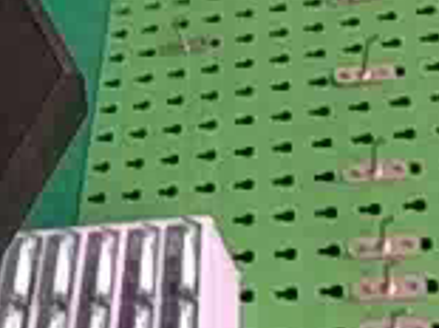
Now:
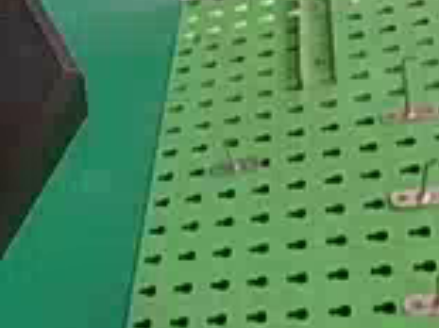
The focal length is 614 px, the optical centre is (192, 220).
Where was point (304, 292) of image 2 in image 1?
[250, 164]
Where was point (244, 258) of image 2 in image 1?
[194, 134]
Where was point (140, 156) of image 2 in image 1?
[90, 36]
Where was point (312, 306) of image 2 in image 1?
[257, 177]
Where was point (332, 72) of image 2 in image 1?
out of view
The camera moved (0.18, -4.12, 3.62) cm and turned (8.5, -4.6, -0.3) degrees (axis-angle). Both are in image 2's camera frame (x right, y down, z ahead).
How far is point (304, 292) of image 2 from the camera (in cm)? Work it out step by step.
Match in image 1: (250, 164)
Lens distortion: small
With the camera's turn undone = (250, 164) rotated by (-8.5, 4.6, 0.3) degrees = (300, 256)
Disparity in y = 256 - 292 = -36 px
Pixels from centre = 256 - 220 = 36 px
Depth = (focal length * move down - pixels from centre * move ahead) / disparity = (614 * (-4.12) - 36 * 3.62) / (-36) = (-2529.68 - 130.32) / (-36) = -2660 / (-36) = 73.9 cm
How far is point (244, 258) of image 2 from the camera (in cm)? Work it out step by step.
Match in image 1: (194, 134)
Lens distortion: small
With the camera's turn undone = (194, 134) rotated by (-8.5, 4.6, 0.3) degrees = (243, 226)
Disparity in y = 226 - 258 = -32 px
Pixels from centre = 226 - 220 = 6 px
Depth = (focal length * move down - pixels from centre * move ahead) / disparity = (614 * (-4.12) - 6 * 3.62) / (-32) = (-2529.68 - 21.72) / (-32) = -2551.4 / (-32) = 79.7 cm
